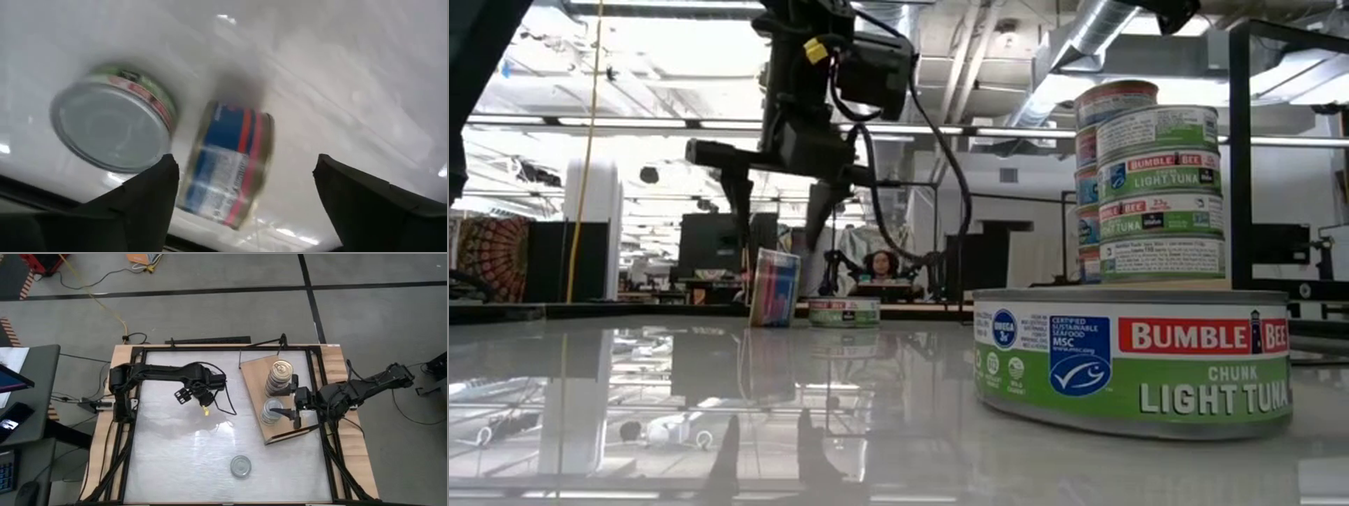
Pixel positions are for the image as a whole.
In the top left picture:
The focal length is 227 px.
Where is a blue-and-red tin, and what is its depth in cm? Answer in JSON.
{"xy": [227, 165], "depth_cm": 10.7}
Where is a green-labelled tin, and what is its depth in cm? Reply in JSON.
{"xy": [111, 117], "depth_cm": 14.5}
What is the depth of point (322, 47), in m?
0.148
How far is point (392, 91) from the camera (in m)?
0.169
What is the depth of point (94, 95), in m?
0.135
